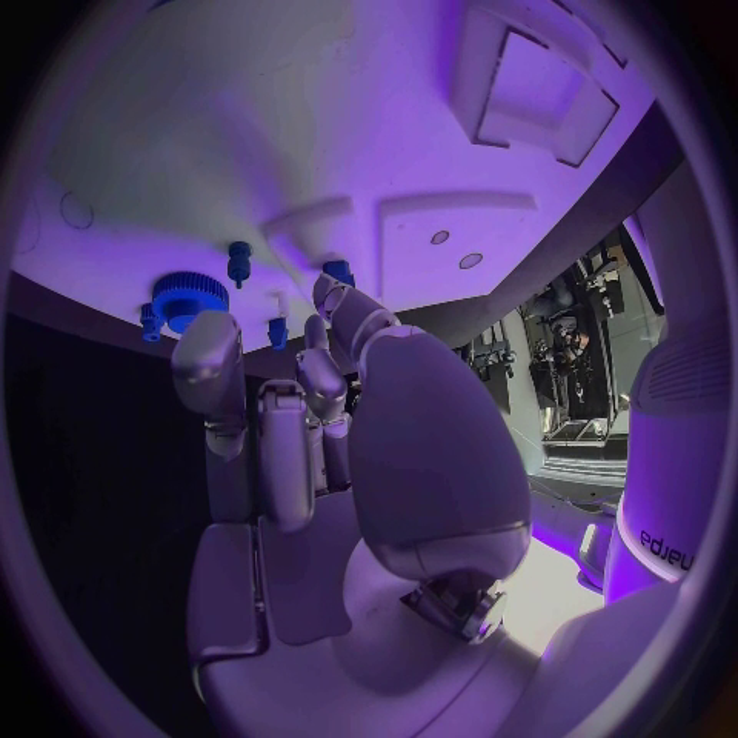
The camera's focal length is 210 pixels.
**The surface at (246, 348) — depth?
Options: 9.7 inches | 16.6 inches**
9.7 inches

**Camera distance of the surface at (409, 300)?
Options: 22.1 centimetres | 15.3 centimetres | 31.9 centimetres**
22.1 centimetres

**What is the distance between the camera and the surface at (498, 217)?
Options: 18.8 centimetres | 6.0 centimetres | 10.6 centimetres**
10.6 centimetres

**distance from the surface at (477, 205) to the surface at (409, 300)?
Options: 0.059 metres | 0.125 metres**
0.125 metres

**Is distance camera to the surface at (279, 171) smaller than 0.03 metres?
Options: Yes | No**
No

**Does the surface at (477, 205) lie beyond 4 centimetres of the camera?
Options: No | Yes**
Yes

